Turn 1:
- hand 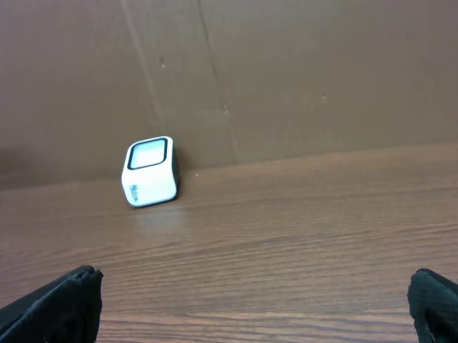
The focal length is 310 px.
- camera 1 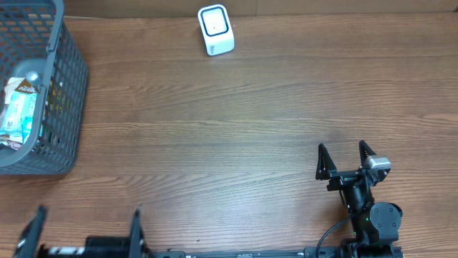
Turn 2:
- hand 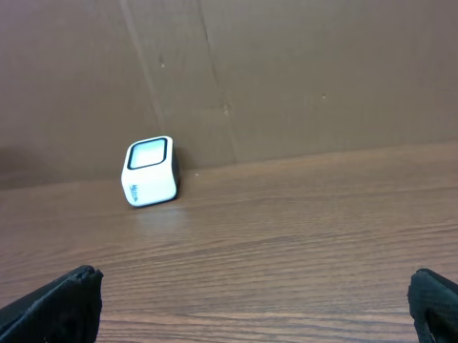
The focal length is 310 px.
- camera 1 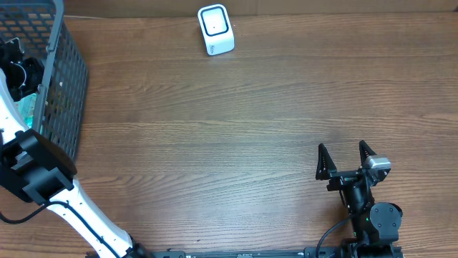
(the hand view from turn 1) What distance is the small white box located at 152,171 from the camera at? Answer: 53.7 centimeters
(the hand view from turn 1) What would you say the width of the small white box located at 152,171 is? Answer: 9.5 centimeters
